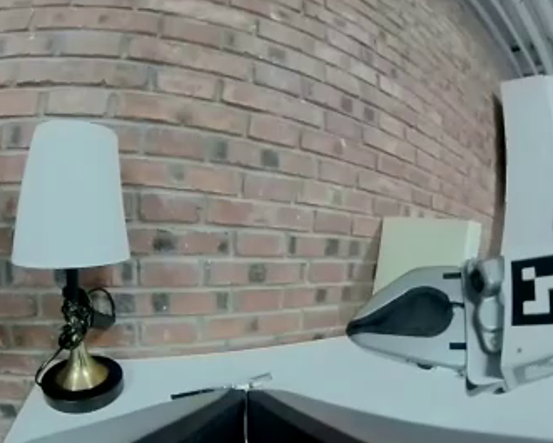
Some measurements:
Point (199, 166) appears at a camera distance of 0.447m.
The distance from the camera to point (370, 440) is 0.054m.
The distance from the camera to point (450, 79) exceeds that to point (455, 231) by 0.417m.
